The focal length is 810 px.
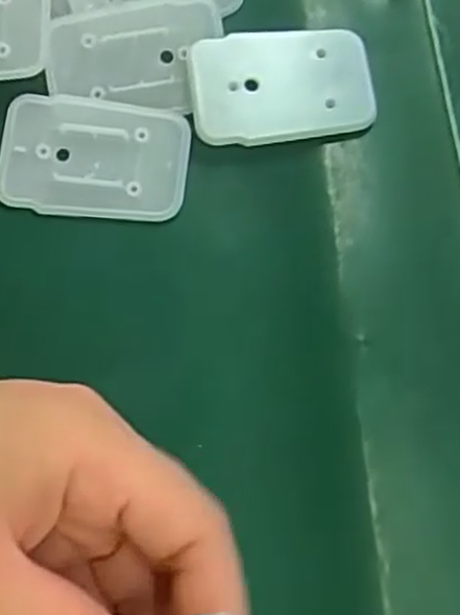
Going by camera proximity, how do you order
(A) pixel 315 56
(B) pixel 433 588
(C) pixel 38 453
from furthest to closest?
(A) pixel 315 56
(B) pixel 433 588
(C) pixel 38 453

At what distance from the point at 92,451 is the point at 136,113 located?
0.151m

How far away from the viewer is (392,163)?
11.68 inches

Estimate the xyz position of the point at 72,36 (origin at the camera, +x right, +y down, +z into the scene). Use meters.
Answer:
(-0.059, -0.102, 0.294)

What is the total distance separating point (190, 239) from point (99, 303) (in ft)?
0.134

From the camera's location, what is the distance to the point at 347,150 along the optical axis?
0.980 feet

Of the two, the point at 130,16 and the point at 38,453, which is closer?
the point at 38,453

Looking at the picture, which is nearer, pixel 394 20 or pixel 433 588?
pixel 433 588

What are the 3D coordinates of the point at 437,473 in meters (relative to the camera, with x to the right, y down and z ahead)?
(0.067, 0.053, 0.279)

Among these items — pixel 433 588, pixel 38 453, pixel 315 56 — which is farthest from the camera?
pixel 315 56

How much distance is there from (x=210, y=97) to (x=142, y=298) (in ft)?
0.256

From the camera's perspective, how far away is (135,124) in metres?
0.295

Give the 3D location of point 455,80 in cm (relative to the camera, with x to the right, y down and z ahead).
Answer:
(9.0, -9.0, 31.8)

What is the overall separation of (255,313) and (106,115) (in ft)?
0.300

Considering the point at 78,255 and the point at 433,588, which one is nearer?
the point at 433,588

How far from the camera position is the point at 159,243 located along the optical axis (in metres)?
0.296

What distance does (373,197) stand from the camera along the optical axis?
0.965 feet

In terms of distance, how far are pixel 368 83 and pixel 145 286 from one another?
0.368ft

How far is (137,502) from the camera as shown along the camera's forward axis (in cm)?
18.9

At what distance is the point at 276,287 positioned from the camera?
0.292 m

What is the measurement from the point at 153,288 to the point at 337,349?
69mm

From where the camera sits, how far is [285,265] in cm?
29.2

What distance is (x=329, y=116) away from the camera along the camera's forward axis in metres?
0.293
